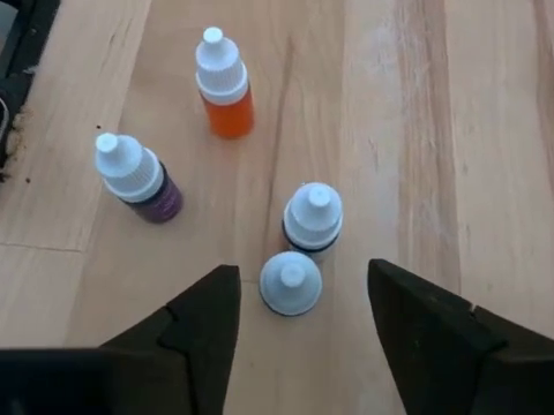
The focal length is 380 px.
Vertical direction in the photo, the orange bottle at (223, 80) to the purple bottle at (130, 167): down.
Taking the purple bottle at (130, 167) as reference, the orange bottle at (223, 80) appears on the right side in the photo.
